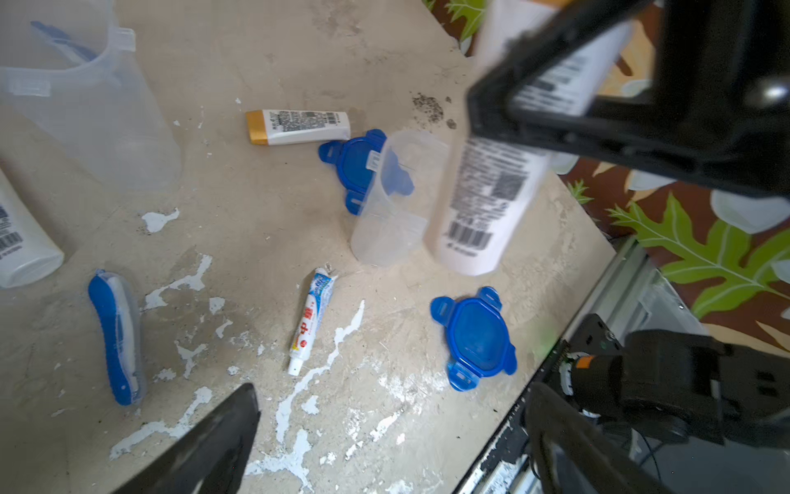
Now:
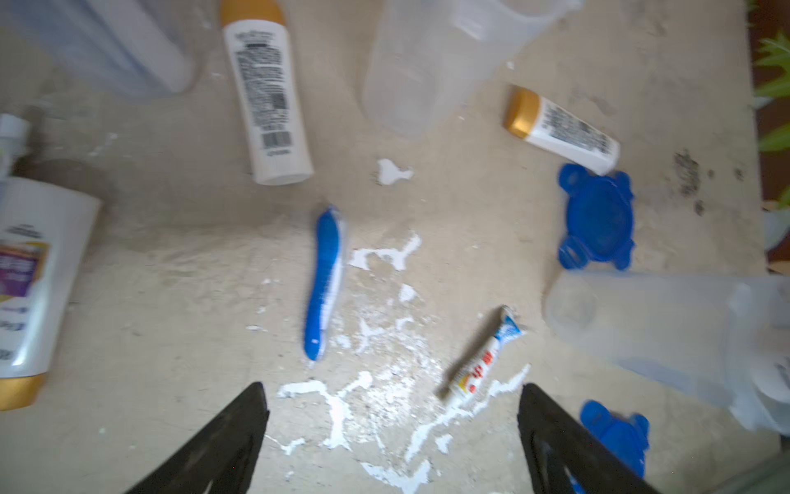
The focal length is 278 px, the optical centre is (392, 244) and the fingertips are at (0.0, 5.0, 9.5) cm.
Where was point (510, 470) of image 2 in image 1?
[389, 392]
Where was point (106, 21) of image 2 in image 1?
out of view
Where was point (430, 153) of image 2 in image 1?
[191, 190]
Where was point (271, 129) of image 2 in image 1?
out of view
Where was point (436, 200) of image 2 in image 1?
[213, 221]
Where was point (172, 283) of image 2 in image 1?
out of view
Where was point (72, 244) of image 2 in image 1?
out of view
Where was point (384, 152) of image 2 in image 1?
[144, 208]
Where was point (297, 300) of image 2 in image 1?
[100, 364]
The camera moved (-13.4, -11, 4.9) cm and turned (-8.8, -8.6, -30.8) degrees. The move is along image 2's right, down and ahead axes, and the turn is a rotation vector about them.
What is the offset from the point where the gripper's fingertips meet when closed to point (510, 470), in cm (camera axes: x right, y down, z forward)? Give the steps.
Match in image 1: (389, 392)
Lens distortion: small
Corrected for the turn = (389, 392) rotated by (8.8, 8.6, 30.8) degrees = (368, 332)
Disparity in x = 368 − 510 = -142 px
Pixels from centre = 368 − 392 = -24 px
Depth = (focal length × move right − pixels from centre × move ahead) ÷ disparity = (278 × (-13.4) − (-24) × 4.9) ÷ (-142) = (-3725.2 − (-117.6)) ÷ (-142) = -3607.6 ÷ (-142) = 25.4 cm
Right of the camera ≈ 10.8 cm
Down from the camera ≈ 19.4 cm
From the fingertips = (right, down, depth) − fingertips = (10.8, 19.4, 25.4) − (0.0, 5.0, 9.5) = (10.8, 14.4, 15.9) cm
Would the fingertips close on that exact spot? no
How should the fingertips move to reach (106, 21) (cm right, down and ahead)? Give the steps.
Match in image 1: out of view, so can't triangulate
Depth ≈ 12.6 cm
Right of the camera ≈ -13.1 cm
Down from the camera ≈ -9.5 cm
From the fingertips = (right, down, depth) − fingertips = (-13.1, -9.5, 12.6) − (0.0, 5.0, 9.5) = (-13.1, -14.5, 3.1) cm
Would the fingertips close on that exact spot? no
